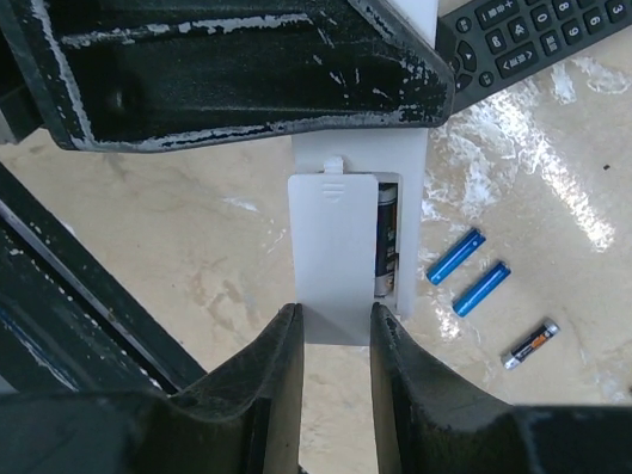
Of the spot at (609,290) and the spot at (16,223), the more distant from the viewpoint is the spot at (16,223).
Along the optical axis, the spot at (476,313) is offset behind the spot at (295,100) by 193 millimeters.
The distance between the camera and the spot at (287,339) comes out to 109 millimeters.
The distance between the lens and the spot at (210,152) is 310 millimeters.
The spot at (333,296) lies at roughly 143 millimeters from the camera.
Taking depth into account, the spot at (287,339) and the spot at (16,223) are 339 millimeters apart.
Straight-line distance, the spot at (210,152) to the spot at (295,100): 214 millimeters.
